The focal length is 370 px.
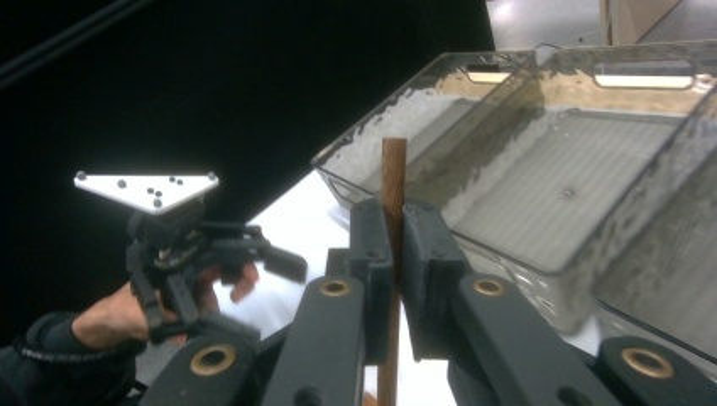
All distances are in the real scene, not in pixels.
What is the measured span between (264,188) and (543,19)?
178.1 centimetres

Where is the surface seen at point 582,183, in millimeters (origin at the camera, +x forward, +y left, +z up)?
(347, -213, 19)

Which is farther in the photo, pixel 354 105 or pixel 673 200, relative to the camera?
pixel 354 105

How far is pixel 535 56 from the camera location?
16.26 inches

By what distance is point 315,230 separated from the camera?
0.49 metres

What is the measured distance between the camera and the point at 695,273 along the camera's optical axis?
0.812 feet

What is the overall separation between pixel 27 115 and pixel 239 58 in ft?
1.96

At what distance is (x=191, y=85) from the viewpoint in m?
1.16

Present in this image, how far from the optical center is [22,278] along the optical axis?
111.9cm

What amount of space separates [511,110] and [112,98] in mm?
1137

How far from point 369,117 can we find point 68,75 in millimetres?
993

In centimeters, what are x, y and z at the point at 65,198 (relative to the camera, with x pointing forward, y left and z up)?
(109.7, 88.1, 1.3)

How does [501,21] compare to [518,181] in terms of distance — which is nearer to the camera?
[518,181]

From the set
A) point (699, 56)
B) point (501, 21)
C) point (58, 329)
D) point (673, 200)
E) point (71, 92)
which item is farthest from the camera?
point (501, 21)

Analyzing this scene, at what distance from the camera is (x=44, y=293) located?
116.5 cm

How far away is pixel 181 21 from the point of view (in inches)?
42.96

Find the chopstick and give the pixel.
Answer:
(393, 173)

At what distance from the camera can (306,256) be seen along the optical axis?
46.1cm
